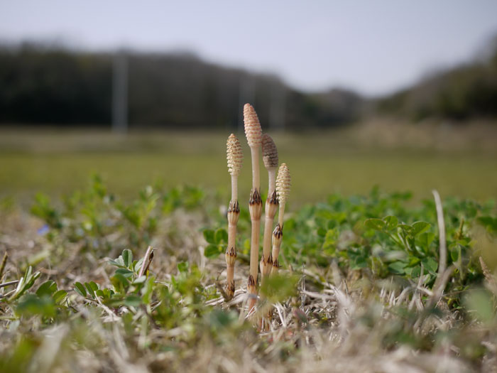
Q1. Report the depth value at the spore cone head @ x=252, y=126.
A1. 41.2 cm

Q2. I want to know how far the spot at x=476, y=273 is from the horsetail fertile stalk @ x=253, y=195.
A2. 21.5 cm

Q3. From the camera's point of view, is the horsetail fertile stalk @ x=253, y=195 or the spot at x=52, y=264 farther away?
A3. the spot at x=52, y=264

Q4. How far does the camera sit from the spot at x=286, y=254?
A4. 58.7 cm

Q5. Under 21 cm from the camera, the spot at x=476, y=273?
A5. no

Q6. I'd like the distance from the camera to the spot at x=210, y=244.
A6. 56.3 cm

